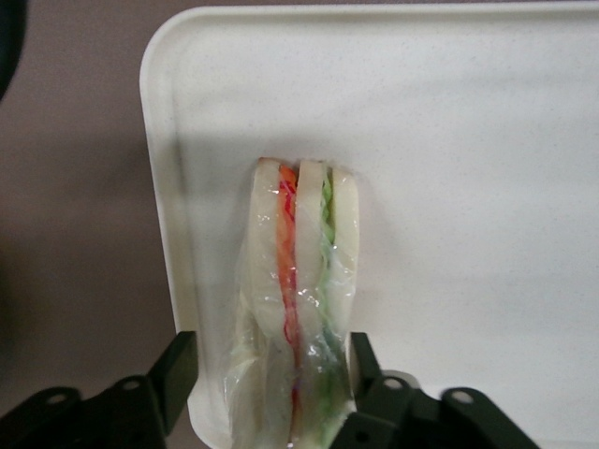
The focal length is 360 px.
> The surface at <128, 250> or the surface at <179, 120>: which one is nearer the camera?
Pretty sure it's the surface at <179, 120>.
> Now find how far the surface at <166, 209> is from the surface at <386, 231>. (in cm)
The distance is about 11.6 centimetres.
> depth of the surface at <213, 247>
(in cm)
20.1 centimetres, roughly.
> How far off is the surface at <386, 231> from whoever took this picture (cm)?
About 19.2 centimetres.
